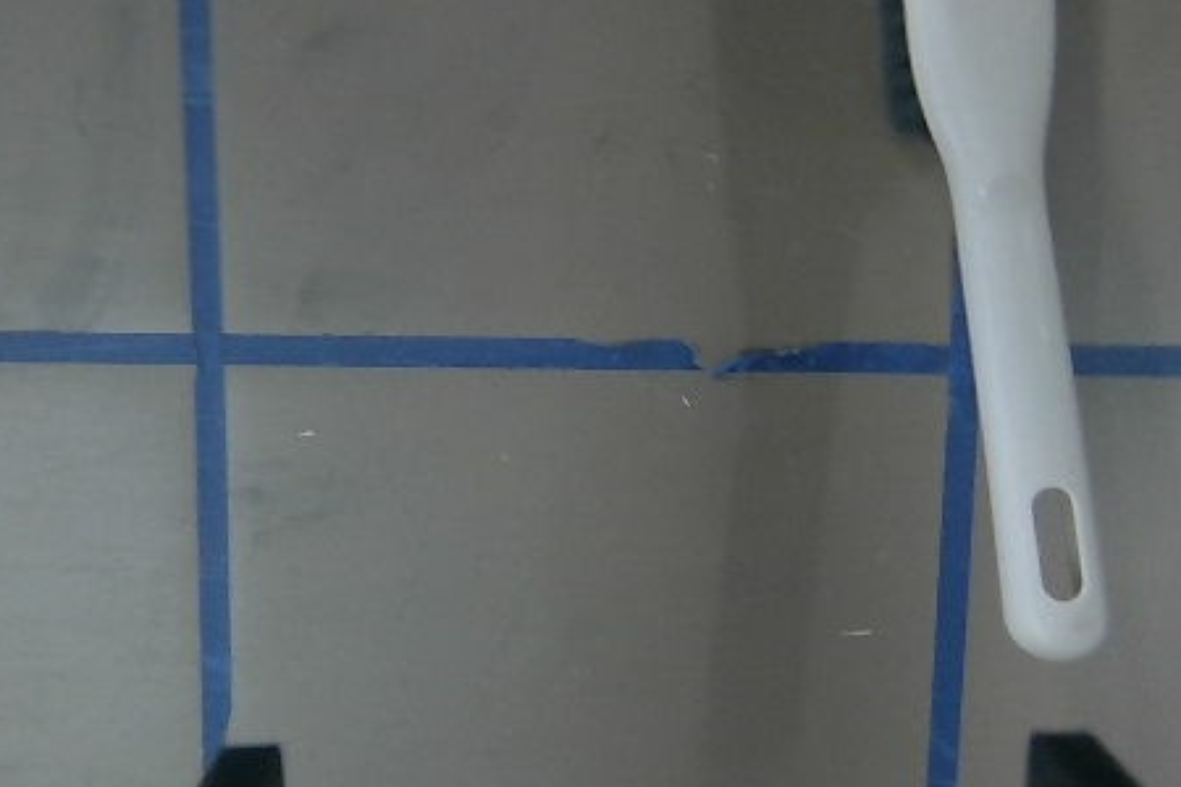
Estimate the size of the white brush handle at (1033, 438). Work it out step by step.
Physical size ~ 12.2 cm
Opposite edges: (1001, 179), (1061, 658)
Apparent size = sqrt((1061 - 1001)**2 + (658 - 179)**2) = 483 px
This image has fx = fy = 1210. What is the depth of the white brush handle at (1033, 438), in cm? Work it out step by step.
Distance = focal length * physical size / apparent size = 1210 * 12.2 / 483 = 30.6 cm
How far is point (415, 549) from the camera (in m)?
0.39
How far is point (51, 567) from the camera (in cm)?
39.6
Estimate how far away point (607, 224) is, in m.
0.38
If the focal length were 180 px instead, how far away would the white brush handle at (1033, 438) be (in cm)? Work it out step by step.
Distance = focal length * physical size / apparent size = 180 * 12.2 / 483 = 4.5 cm
